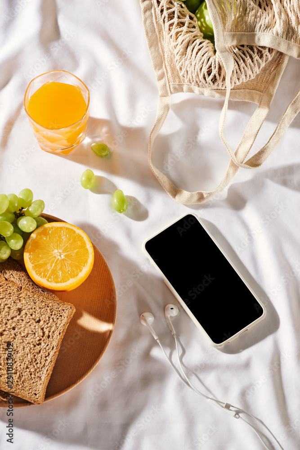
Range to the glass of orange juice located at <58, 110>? Approximately 20 inches.
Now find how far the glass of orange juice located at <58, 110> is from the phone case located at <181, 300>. Approximately 10 inches.
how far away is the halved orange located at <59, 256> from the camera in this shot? Approximately 19 inches.
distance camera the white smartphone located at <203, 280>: Approximately 20 inches.
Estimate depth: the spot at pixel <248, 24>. Approximately 19 inches.
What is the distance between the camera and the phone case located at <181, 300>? Approximately 20 inches.
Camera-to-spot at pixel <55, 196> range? Approximately 21 inches.
